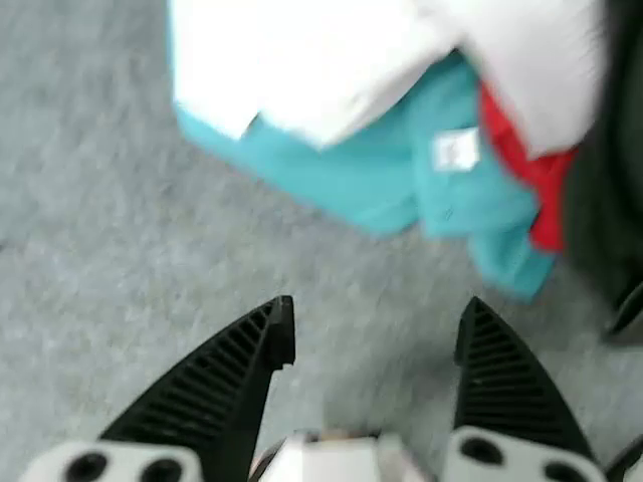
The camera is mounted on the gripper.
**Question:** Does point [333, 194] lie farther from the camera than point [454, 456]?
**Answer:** yes

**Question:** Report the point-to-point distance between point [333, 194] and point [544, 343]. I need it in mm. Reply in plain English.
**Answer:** Around 145 millimetres.

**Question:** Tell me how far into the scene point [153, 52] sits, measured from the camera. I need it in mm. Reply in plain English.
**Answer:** Around 203 millimetres.

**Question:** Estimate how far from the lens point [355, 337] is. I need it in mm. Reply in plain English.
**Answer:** It's 252 millimetres away.

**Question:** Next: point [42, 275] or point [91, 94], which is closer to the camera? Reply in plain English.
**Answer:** Point [91, 94] sits closer.

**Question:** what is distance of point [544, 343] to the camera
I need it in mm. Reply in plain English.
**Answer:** Close to 251 millimetres.

